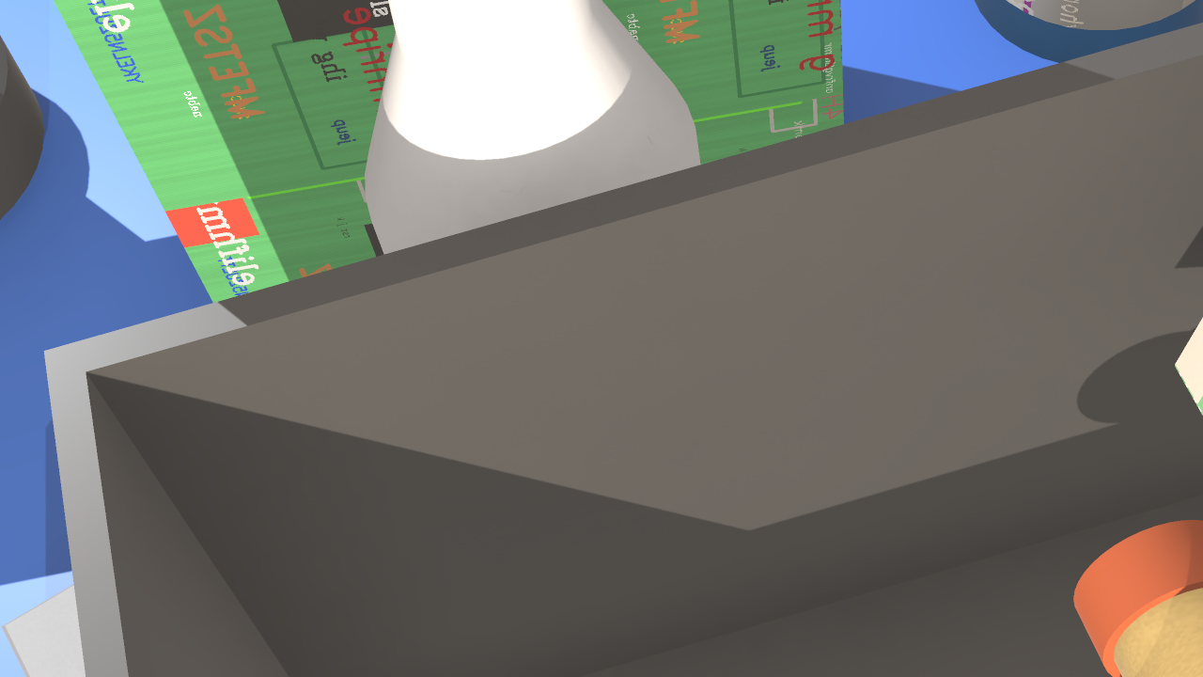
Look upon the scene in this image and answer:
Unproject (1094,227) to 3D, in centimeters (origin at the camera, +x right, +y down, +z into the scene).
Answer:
(8.5, -1.9, 34.9)

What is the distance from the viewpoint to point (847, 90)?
1.744ft

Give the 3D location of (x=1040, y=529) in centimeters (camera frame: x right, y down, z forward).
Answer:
(9.8, 4.3, 45.0)

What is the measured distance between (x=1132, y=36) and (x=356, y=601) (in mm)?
254

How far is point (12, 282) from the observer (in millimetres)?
531

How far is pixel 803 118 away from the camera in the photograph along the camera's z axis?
46.0 centimetres

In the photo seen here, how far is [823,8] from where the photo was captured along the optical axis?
428 millimetres

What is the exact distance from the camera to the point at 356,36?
0.417m

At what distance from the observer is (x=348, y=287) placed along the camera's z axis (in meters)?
0.311

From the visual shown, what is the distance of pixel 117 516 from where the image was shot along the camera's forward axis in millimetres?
302

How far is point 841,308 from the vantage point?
350mm

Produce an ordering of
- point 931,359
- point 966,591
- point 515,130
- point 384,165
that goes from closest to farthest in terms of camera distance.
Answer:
point 515,130
point 384,165
point 931,359
point 966,591

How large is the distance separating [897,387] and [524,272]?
0.094m

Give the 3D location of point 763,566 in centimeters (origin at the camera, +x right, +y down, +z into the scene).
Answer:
(3.4, 4.8, 42.9)

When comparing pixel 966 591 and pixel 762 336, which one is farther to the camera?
pixel 966 591

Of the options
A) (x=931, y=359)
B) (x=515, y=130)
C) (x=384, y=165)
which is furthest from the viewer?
(x=931, y=359)

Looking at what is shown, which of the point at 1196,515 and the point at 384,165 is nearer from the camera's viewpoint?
the point at 384,165

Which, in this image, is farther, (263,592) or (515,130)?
(263,592)

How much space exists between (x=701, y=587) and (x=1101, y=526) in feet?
0.315

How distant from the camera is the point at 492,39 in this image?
307 millimetres

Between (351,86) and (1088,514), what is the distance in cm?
18.8

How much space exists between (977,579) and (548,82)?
0.619 feet

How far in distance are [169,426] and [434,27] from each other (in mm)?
78
